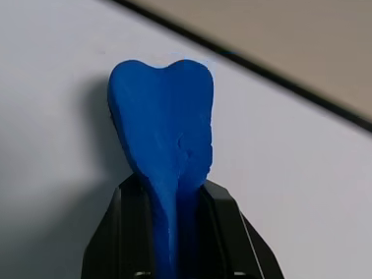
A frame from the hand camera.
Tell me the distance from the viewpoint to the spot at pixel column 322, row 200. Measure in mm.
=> about 173 millimetres
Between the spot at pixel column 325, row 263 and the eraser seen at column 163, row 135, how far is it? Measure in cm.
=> about 9.4 centimetres
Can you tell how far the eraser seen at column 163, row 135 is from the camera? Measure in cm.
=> about 12.3 centimetres
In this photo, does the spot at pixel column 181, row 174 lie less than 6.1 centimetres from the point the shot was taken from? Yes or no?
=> no
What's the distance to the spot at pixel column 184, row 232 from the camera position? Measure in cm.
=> about 11.6 centimetres
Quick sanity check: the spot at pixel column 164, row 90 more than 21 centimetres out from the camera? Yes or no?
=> no
